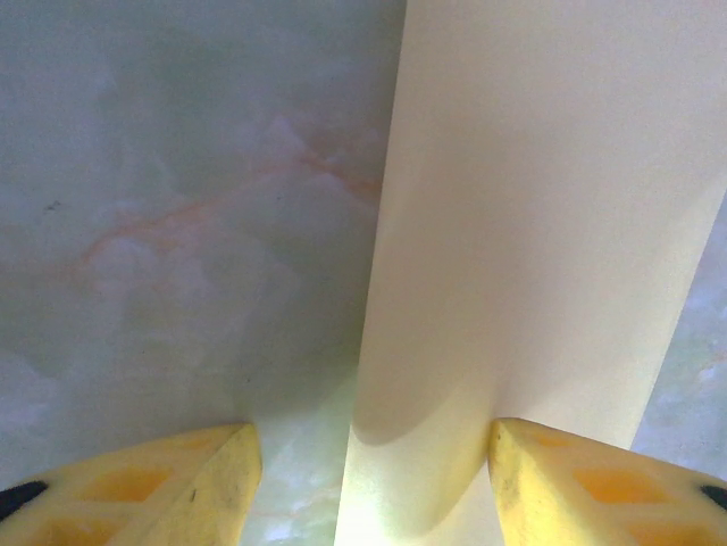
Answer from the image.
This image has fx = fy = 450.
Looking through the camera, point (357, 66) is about 7.4 cm away.
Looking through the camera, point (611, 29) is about 8.3 cm away.
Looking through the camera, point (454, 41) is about 7.6 cm away.
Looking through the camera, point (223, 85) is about 6.9 cm away.
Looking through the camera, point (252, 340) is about 8.5 cm away.
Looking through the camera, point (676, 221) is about 10.4 cm away.
